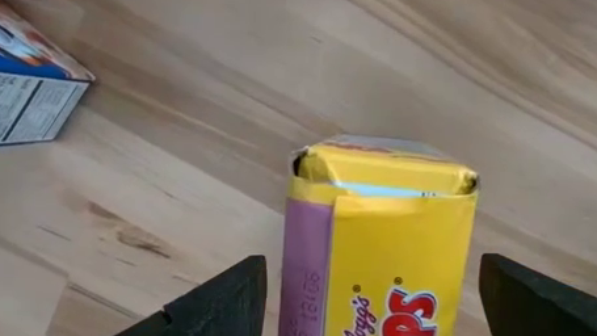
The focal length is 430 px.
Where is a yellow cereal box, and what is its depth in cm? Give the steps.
Pixel: (383, 198)
Endpoints: (282, 283), (459, 294)
Span in the image = √((459 − 282)² + (294 − 283)²) = 177 px
Physical span ≈ 3.8 cm
Distance from the camera = focal length × physical span / span in the image = 430 × 3.8 / 177 = 9.2 cm
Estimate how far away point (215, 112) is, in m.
0.211
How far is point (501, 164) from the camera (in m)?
0.206
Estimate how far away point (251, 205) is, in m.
0.219
